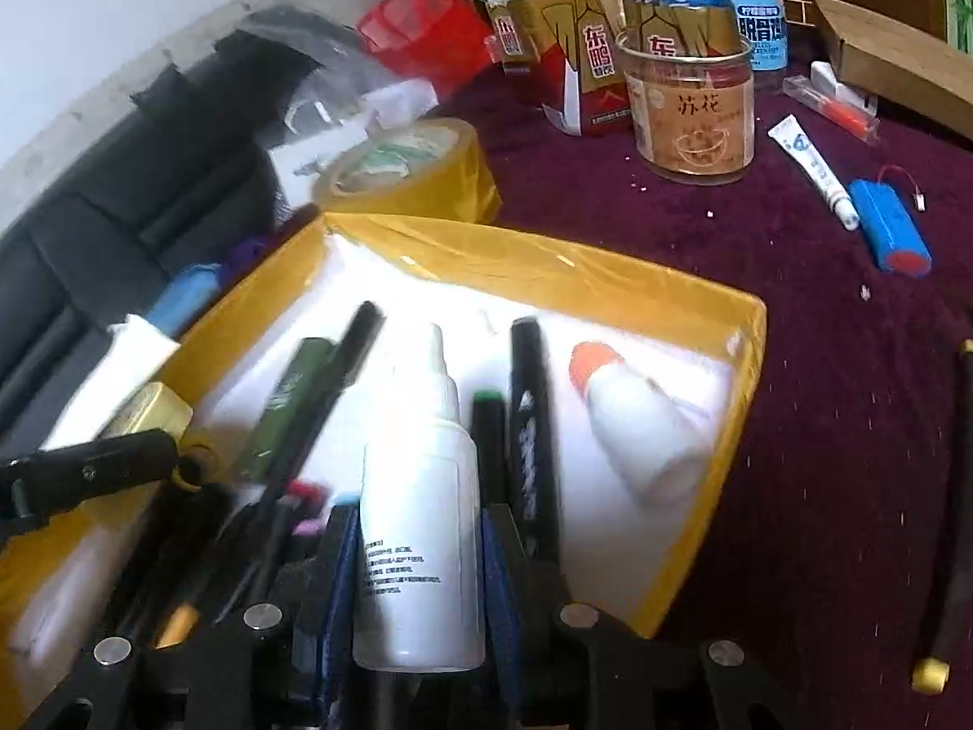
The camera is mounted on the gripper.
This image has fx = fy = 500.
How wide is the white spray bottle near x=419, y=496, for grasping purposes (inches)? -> 1.1 in
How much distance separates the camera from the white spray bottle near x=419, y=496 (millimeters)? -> 111 mm
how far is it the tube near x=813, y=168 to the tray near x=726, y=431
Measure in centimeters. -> 23.3 cm
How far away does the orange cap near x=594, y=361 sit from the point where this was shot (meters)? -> 0.169 m
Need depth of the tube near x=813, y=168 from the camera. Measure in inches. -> 8.1 in
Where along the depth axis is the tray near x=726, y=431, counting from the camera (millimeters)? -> 115 mm
